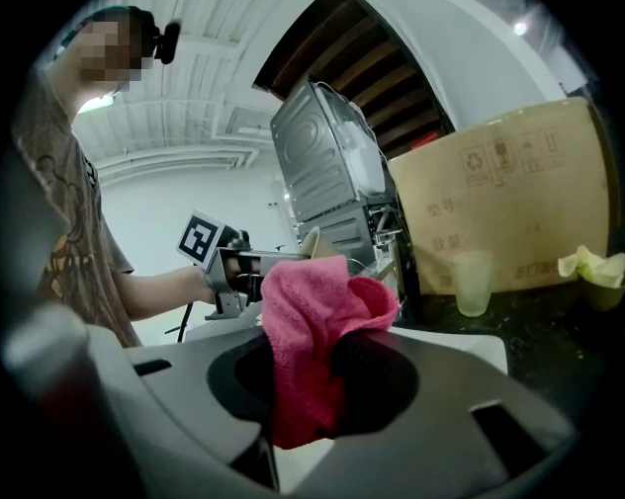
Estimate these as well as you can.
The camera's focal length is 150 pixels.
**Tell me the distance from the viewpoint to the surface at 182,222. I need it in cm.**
Maybe 163.8cm.

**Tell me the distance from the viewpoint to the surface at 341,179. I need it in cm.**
Maybe 65.2cm.

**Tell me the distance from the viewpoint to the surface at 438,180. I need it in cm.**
Maybe 22.1cm.

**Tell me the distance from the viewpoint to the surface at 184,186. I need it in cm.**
Maybe 165.3cm.

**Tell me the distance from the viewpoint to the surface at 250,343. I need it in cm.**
Maybe 6.2cm.

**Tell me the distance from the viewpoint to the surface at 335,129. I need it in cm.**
Maybe 60.8cm.

